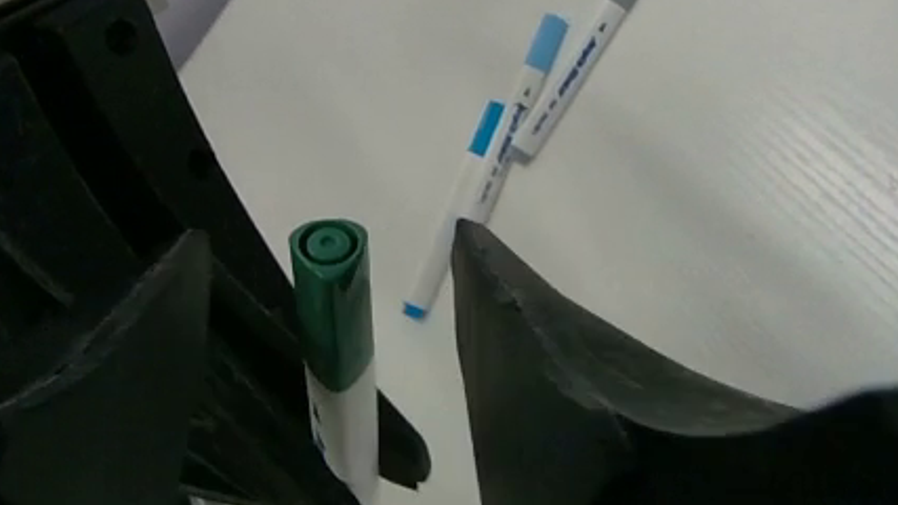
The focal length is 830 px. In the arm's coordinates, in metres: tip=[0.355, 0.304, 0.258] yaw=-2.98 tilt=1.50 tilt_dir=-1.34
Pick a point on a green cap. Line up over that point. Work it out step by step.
Green cap: at (333, 308)
Going straight down, the gripper lands at: (806, 449)
Offset right in the image ≈ 0.000 m
Offset up in the image ≈ -0.013 m (measured parallel to the ground, though from here the point appears above the landing spot)
Image right, in the arm's axes = (cos(yaw), sin(yaw)) = (cos(-2.98), sin(-2.98)) = (-0.987, -0.161)
Image up, in the arm's axes = (-sin(yaw), cos(yaw)) = (0.161, -0.987)
Move = offset right × image right + offset up × image up = 0.000 × (-0.987, -0.161) + (-0.013) × (0.161, -0.987) = (-0.002, 0.013) m
Goal = tip + move = (0.355, 0.304) + (-0.002, 0.013) = (0.353, 0.317) m
Distance to move = √((-0.002)² + 0.013²) = 0.013 m
Lined up before the move (within 0.02 m)? 0.013 < 0.02, so yes
